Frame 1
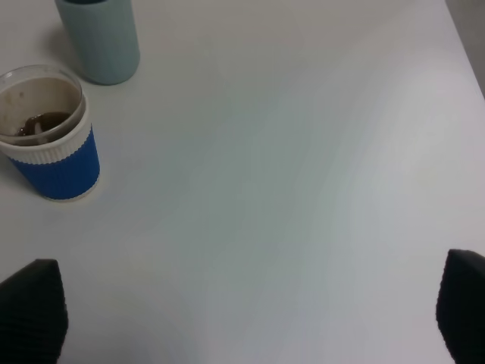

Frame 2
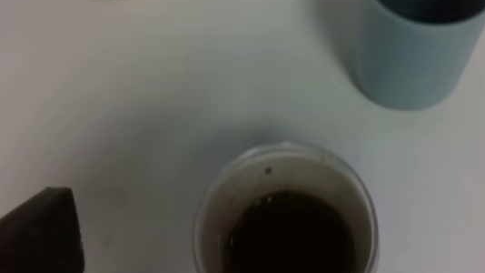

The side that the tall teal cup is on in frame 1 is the left.
